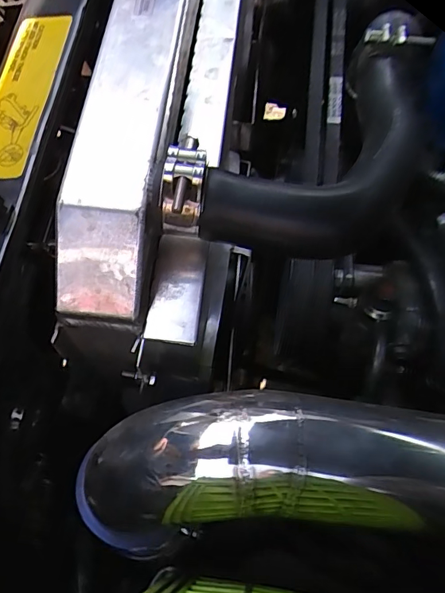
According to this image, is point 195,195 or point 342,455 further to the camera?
point 195,195

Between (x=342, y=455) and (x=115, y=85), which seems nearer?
(x=342, y=455)

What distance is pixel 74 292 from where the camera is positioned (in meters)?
0.250

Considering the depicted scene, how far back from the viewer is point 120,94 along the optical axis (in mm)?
270

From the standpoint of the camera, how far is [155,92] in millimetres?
259

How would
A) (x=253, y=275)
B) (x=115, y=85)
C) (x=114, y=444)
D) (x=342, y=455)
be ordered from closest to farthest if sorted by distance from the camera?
(x=342, y=455), (x=114, y=444), (x=115, y=85), (x=253, y=275)

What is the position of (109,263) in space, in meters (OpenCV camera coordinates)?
(-0.060, -0.018, 0.245)

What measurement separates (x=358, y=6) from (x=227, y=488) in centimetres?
52.4

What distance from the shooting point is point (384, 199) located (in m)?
0.276

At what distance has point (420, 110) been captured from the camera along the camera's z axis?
42.2 cm

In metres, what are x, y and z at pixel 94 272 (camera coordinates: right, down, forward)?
(-0.069, -0.013, 0.247)

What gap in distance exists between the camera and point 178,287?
282mm

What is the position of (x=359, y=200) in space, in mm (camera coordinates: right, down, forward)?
(77, -54, 257)

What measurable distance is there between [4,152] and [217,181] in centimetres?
11.6

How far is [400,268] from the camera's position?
382 millimetres

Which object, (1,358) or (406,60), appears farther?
(406,60)

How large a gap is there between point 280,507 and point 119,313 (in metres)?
0.130

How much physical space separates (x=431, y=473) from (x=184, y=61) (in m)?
0.315

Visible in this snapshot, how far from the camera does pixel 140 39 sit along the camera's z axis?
0.283 meters

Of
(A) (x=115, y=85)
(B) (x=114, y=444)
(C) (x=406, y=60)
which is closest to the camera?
(B) (x=114, y=444)

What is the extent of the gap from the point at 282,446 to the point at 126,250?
5.01 inches

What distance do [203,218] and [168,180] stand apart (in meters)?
0.030

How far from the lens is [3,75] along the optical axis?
0.273 metres
